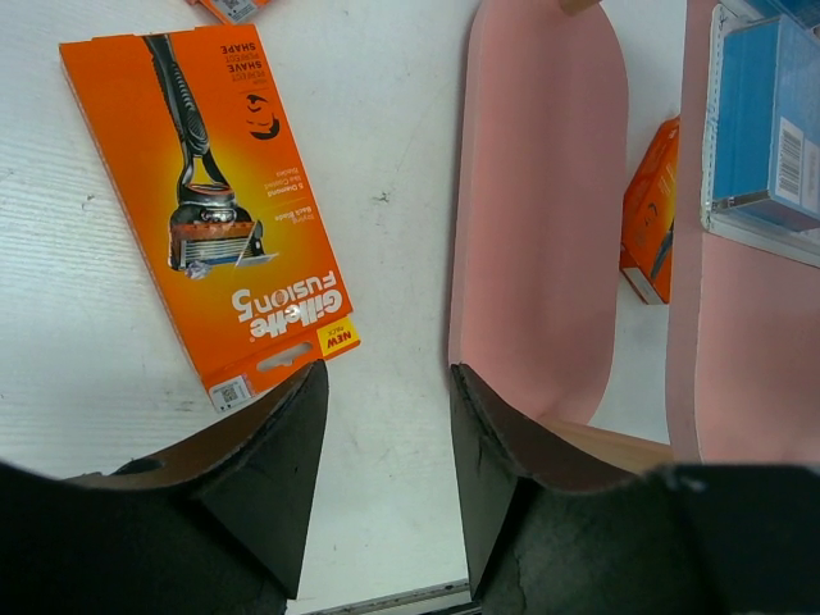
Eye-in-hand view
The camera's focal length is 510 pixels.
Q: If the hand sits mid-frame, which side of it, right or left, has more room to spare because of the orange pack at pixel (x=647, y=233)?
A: left
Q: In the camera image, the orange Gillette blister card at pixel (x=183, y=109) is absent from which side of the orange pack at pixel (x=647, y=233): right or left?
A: right
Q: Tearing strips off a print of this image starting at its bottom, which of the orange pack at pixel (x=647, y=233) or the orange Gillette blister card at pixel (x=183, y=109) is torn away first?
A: the orange pack
